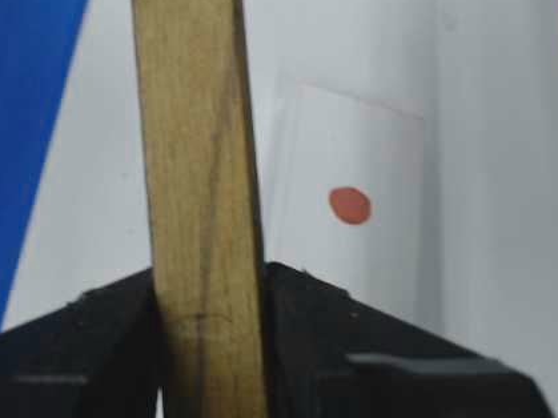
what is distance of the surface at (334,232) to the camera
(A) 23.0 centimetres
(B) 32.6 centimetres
B
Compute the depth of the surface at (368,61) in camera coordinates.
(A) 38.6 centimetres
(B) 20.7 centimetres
A
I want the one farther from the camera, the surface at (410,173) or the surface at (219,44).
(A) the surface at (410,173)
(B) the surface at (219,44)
A
